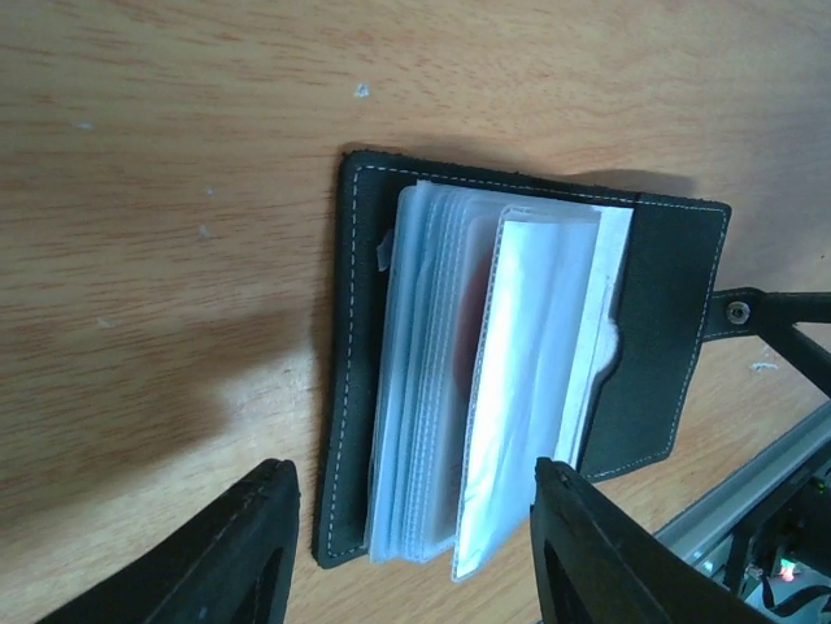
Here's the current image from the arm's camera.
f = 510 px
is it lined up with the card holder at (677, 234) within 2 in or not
No.
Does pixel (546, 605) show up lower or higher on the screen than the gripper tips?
Lower.
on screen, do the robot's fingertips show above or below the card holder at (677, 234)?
Below.
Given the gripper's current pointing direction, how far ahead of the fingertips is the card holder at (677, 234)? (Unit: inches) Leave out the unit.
3.8
